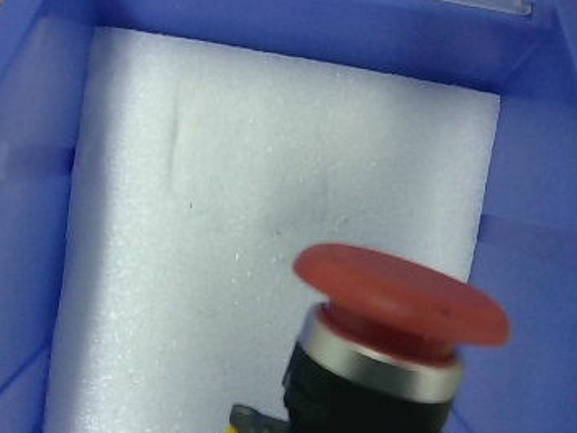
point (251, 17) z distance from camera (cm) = 30
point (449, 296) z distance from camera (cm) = 15
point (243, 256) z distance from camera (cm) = 32
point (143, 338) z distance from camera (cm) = 32
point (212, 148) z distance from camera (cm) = 32
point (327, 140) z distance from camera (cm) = 32
